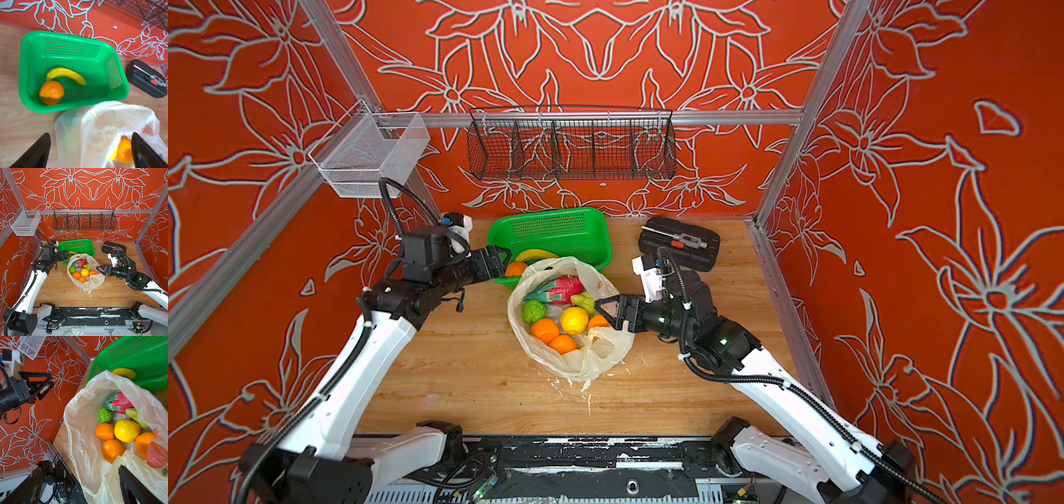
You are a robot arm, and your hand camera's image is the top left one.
**Question:** How far are the fingers' ends from the banana at <65, 74> (cm)? Tell me briefly.
**Answer:** Close to 32.3 cm.

